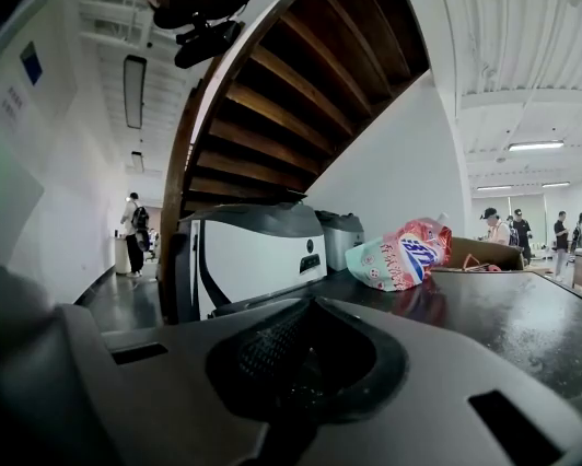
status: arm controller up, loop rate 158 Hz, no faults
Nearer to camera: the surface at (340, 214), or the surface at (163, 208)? the surface at (163, 208)
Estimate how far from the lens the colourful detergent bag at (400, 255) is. 326 millimetres
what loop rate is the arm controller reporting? 158 Hz
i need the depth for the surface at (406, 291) 316 millimetres
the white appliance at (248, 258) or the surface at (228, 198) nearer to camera the white appliance at (248, 258)
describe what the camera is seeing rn A wide-angle view of a bright white indoor space with a dark glossy tabletop holding white-and-black boxy items and a colourful bag, a wooden staircase overhead and a few people in the background.
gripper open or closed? can't tell, no jaws clearly visible
